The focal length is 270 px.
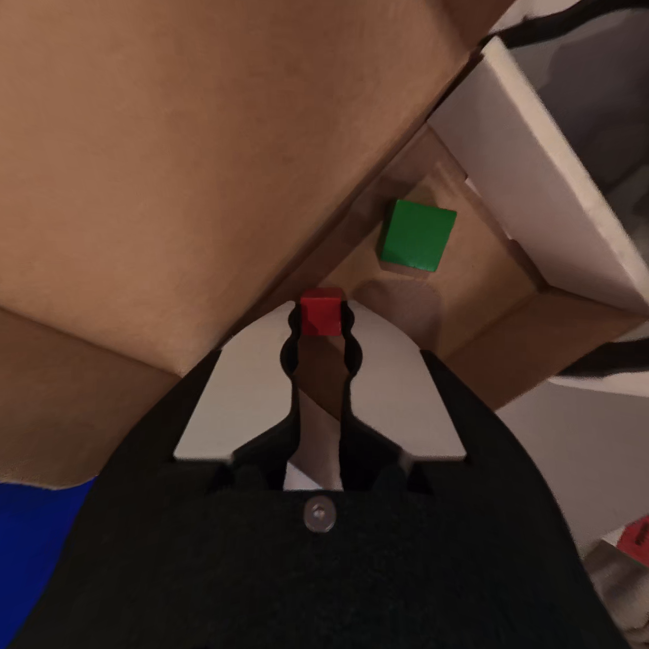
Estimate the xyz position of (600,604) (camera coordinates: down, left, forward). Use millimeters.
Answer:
(44, -43, 42)

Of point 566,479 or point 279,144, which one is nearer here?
point 279,144

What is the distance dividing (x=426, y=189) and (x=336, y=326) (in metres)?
0.08

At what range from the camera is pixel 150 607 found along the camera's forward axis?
39 millimetres

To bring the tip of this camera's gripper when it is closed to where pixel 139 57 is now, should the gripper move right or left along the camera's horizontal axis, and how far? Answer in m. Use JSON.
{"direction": "left", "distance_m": 0.039}

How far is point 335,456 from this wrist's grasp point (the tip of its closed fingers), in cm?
8.8

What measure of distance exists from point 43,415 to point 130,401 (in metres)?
0.02

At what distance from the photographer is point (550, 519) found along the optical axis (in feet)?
0.17

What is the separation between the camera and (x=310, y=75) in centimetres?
6.5

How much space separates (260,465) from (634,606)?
0.44 m

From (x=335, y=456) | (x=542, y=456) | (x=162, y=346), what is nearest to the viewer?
(x=162, y=346)

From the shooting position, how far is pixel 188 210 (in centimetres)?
7.8

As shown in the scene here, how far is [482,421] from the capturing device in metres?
0.07

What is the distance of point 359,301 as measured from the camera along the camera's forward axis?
0.15 meters

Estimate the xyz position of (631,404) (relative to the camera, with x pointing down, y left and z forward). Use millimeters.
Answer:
(47, -182, 162)

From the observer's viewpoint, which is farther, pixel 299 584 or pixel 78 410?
pixel 78 410

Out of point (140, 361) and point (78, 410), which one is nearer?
point (78, 410)

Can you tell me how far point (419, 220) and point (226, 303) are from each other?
8.3cm

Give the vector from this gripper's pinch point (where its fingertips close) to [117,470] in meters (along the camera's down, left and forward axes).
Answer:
(0.042, 0.044, -0.084)

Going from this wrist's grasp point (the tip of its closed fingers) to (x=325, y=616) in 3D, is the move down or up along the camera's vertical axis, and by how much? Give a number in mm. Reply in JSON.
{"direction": "down", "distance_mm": 51}

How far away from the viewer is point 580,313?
11.2cm

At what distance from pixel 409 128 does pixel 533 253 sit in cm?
8.6

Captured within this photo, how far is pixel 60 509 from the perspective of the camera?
0.618 ft

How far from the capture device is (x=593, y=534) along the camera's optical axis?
20.6cm

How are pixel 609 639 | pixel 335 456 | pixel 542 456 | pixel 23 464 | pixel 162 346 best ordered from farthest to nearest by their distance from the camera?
pixel 542 456 > pixel 335 456 > pixel 162 346 > pixel 23 464 > pixel 609 639

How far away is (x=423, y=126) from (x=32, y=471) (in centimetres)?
17.9

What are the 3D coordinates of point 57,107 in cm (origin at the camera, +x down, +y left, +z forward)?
(-4.9, 6.1, 6.2)
